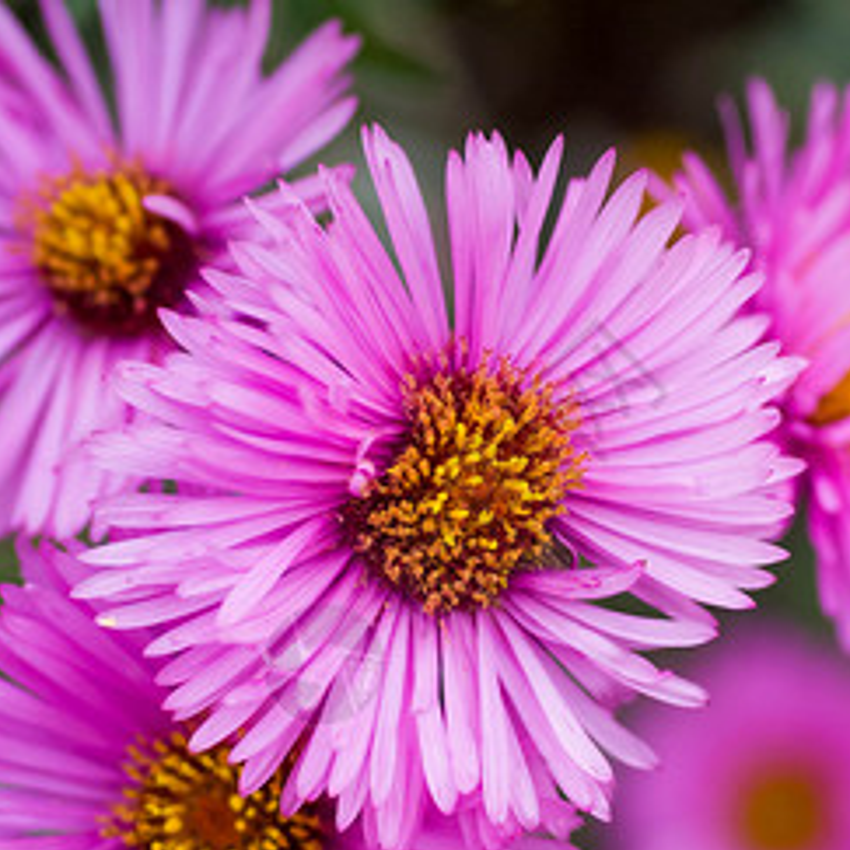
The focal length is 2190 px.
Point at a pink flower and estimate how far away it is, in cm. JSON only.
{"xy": [445, 487], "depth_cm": 12.2}
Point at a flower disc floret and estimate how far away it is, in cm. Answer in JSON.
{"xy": [470, 484], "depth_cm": 12.1}
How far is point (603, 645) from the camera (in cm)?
11.6
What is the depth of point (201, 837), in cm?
12.6
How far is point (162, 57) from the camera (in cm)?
12.5
